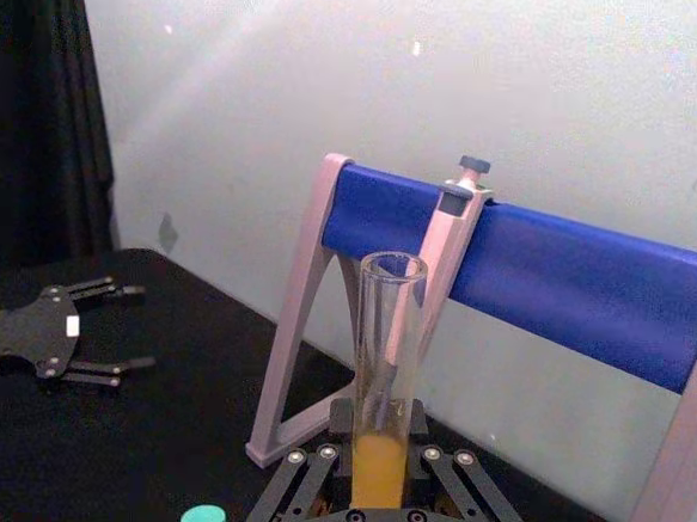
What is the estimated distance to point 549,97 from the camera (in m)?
0.36

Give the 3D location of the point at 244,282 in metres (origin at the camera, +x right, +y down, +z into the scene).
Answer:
(-0.154, 0.032, 0.702)

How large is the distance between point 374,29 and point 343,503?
0.43 meters

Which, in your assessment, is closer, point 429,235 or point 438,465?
point 438,465

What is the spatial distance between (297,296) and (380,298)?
280mm

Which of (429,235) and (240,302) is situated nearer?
(429,235)

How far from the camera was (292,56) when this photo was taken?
52.9 cm

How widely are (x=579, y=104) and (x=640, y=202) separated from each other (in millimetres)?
84

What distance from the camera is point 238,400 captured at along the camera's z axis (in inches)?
19.80

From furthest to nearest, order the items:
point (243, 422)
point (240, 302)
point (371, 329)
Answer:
1. point (240, 302)
2. point (243, 422)
3. point (371, 329)

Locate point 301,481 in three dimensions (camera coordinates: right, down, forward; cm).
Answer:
(-1.3, 6.0, 12.6)

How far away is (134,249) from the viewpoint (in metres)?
0.88

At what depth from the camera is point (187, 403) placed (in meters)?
0.49

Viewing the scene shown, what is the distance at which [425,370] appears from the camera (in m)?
0.50

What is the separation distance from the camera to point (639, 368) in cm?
23.7

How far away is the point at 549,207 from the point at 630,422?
18.5 cm

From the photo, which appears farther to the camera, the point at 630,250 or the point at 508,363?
the point at 508,363

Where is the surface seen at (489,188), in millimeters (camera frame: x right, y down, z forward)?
(122, -63, 405)

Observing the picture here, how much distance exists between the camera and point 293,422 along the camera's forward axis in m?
0.46

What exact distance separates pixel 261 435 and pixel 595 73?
0.40 meters

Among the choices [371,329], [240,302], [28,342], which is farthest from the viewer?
[240,302]

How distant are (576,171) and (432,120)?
13.7 centimetres

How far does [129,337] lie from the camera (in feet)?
1.96
